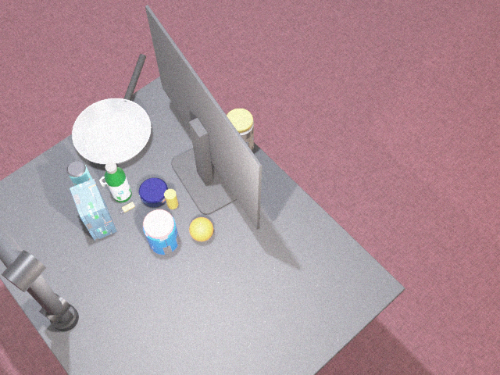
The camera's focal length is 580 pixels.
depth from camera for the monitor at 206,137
1.51 m
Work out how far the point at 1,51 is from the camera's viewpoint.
3.11 m
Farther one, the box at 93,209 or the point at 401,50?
the point at 401,50
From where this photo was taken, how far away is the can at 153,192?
1.69 m
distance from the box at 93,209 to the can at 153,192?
0.21 m
